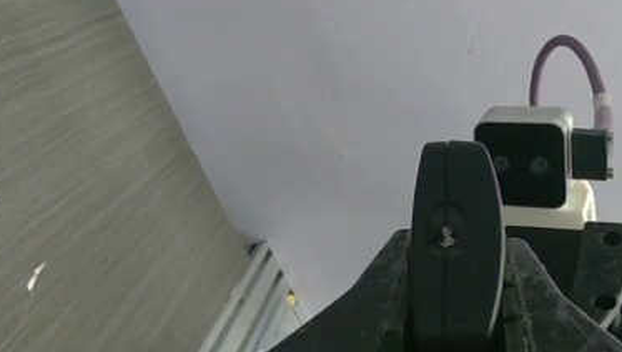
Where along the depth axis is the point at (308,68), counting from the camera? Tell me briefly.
The camera is 77.8 cm from the point at (308,68).

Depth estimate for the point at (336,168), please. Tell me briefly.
It's roughly 81.7 cm from the lens.

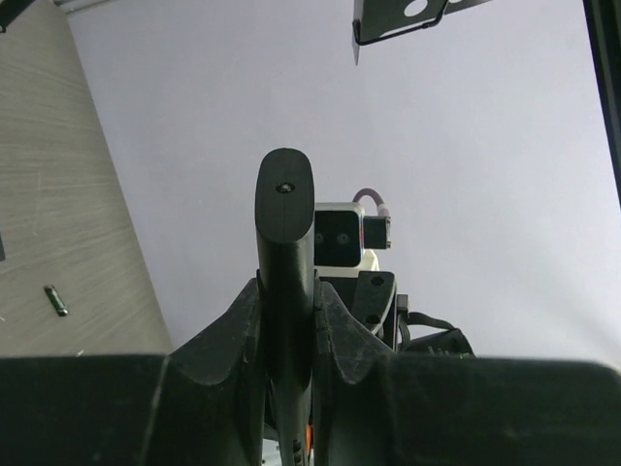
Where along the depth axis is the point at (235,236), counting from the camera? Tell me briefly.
The camera is 82.6 cm from the point at (235,236).

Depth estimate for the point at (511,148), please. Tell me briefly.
It's roughly 81.9 cm from the lens.

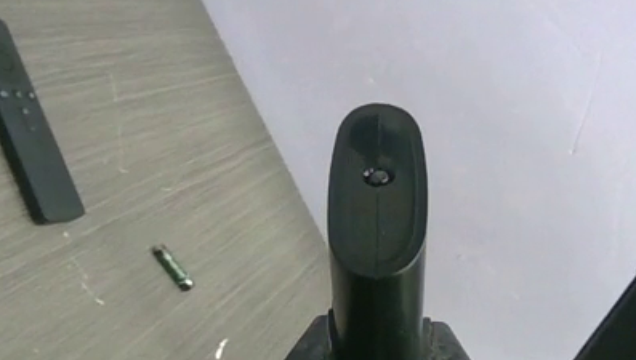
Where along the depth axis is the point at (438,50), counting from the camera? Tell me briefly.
The camera is 78.3 cm from the point at (438,50).

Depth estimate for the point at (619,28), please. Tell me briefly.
It's roughly 72.0 cm from the lens.

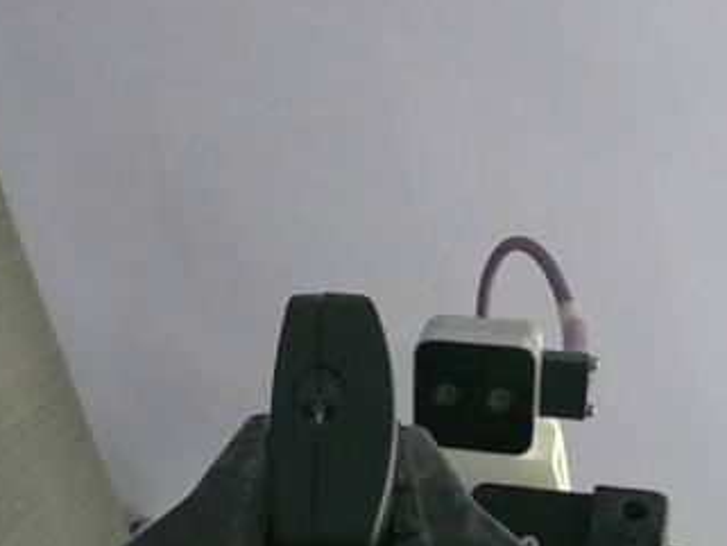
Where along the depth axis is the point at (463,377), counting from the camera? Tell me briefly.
The camera is 33.4 cm from the point at (463,377).

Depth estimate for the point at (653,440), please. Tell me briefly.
It's roughly 83.4 cm from the lens.

